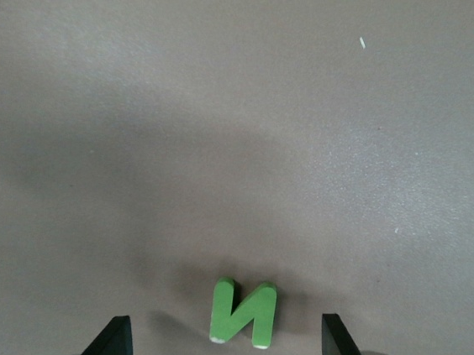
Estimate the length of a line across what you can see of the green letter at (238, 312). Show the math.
Real size ≈ 2.9 cm
Endpoints: (212, 309), (274, 316)
Apparent size = sqrt((274 - 212)^2 + (316 - 309)^2) = 62 px
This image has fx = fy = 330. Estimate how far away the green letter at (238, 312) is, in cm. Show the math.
Distance = focal length * real size / apparent size = 330 * 2.9 / 62 = 15.4 cm
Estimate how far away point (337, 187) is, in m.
0.149
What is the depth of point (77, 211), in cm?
15.5
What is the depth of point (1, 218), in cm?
15.6
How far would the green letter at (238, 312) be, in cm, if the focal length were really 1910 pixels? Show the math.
Distance = focal length * real size / apparent size = 1910 * 2.9 / 62 = 89.3 cm
